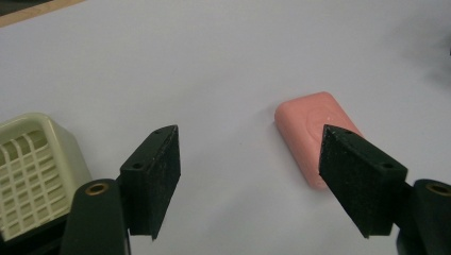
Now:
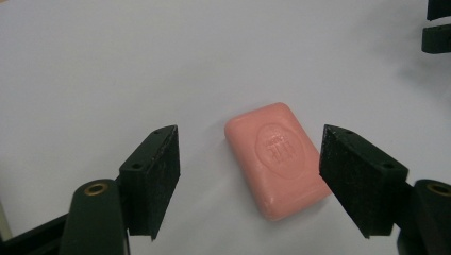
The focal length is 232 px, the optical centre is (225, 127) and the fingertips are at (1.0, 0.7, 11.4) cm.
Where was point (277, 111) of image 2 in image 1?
[323, 98]
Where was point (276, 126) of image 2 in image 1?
[323, 110]
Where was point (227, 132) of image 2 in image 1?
[278, 114]
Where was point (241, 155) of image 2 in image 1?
[293, 132]
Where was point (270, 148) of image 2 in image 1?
[319, 126]
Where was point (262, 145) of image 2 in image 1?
[312, 123]
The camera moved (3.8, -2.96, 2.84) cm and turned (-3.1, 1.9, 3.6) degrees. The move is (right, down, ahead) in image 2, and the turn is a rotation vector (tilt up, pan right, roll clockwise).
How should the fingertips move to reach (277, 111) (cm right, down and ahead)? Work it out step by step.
Same point in image 1: (323, 98)
Lens distortion: small
Without the rotation = (323, 98) rotated by (3.1, -1.9, -3.6) degrees = (312, 80)
Shift in x = 312 − 277 = 35 px
Pixels from centre = 312 − 225 = 87 px
Depth = (focal length × move right − pixels from centre × move ahead) / shift = (232 × 3.8 − 87 × 2.84) / 35 = (881.6 − 247.08) / 35 = 634.52 / 35 = 18.1 cm
Right of the camera = (x − centre x) × depth / focal length = (277 − 225) × 18.1 / 232 = 4.1 cm
Down from the camera = (y − centre y) × depth / focal length = (111 − 127) × 18.1 / 232 = -1.2 cm
From the fingertips = (right, down, depth) − fingertips = (4.1, -1.2, 18.1) − (1.0, 0.7, 11.4) = (3.1, -1.9, 6.7) cm
Would the fingertips close on that exact spot? no
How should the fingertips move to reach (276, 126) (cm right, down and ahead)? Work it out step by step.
Same point in image 1: (323, 110)
Lens distortion: small
Without the rotation = (323, 110) rotated by (3.1, -1.9, -3.6) degrees = (313, 92)
Shift in x = 313 − 276 = 37 px
Pixels from centre = 313 − 225 = 88 px
Depth = (focal length × move right − pixels from centre × move ahead) / shift = (232 × 3.8 − 88 × 2.84) / 37 = (881.6 − 249.92) / 37 = 631.68 / 37 = 17.1 cm
Right of the camera = (x − centre x) × depth / focal length = (276 − 225) × 17.1 / 232 = 3.8 cm
Down from the camera = (y − centre y) × depth / focal length = (126 − 127) × 17.1 / 232 = -0.1 cm
From the fingertips = (right, down, depth) − fingertips = (3.8, -0.1, 17.1) − (1.0, 0.7, 11.4) = (2.8, -0.8, 5.7) cm
Would the fingertips close on that exact spot? no
